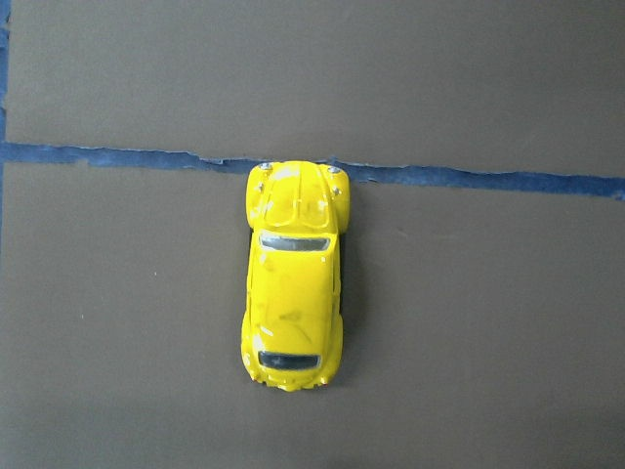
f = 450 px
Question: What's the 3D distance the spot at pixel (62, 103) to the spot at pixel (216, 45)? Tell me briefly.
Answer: Looks like 82 mm.

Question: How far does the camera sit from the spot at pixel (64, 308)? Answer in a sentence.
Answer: That's 227 mm.

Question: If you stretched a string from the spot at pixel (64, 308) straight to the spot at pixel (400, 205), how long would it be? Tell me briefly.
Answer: About 176 mm.

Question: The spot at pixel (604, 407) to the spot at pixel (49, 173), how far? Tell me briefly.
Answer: Around 302 mm, point to point.

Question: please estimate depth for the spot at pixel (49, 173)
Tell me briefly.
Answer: About 226 mm.

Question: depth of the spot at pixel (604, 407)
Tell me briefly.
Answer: Depth: 228 mm.

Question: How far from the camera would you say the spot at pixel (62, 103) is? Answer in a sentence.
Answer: The camera is 226 mm from the spot at pixel (62, 103).

